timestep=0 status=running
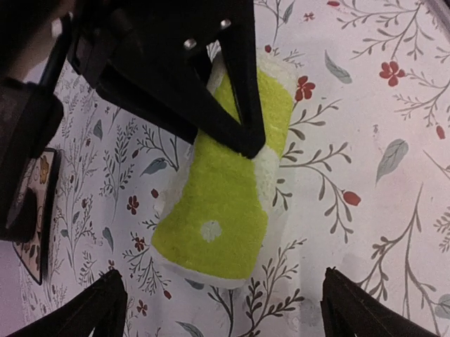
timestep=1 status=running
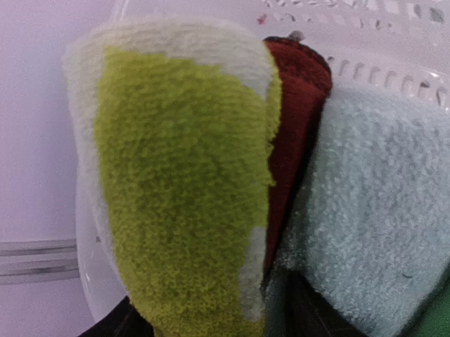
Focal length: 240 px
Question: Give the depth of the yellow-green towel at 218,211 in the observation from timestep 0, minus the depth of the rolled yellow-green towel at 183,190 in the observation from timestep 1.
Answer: 53 millimetres

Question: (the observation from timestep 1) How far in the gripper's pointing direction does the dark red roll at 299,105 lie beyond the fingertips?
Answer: 20 millimetres

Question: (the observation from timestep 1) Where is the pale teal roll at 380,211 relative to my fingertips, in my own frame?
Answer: right 42 millimetres, up 52 millimetres and back 18 millimetres

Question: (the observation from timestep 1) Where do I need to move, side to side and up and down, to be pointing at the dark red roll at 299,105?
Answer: right 27 millimetres and up 71 millimetres

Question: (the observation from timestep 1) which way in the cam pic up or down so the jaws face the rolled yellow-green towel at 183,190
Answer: up

